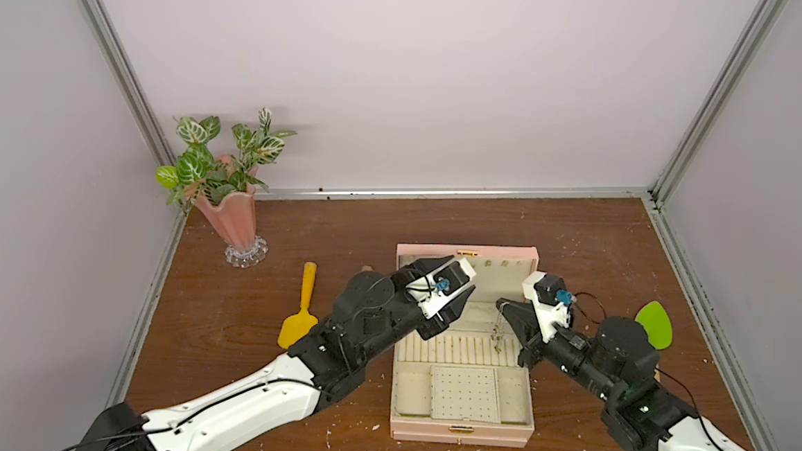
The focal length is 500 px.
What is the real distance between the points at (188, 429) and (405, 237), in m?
0.751
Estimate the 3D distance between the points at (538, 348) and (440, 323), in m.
0.140
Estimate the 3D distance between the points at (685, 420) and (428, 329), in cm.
31.8
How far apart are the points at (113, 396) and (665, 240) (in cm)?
123.3
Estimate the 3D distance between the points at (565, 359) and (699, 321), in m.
0.542
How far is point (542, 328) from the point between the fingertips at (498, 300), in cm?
10.4
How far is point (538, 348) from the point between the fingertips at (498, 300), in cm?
10.8
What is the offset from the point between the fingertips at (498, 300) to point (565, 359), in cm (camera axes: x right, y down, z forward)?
7.0, 6.8, -9.5
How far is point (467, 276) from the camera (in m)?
0.620
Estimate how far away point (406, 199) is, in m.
1.238
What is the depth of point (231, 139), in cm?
97.5
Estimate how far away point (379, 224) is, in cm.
120.4
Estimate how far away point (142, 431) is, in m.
0.452
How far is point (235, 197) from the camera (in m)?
0.949
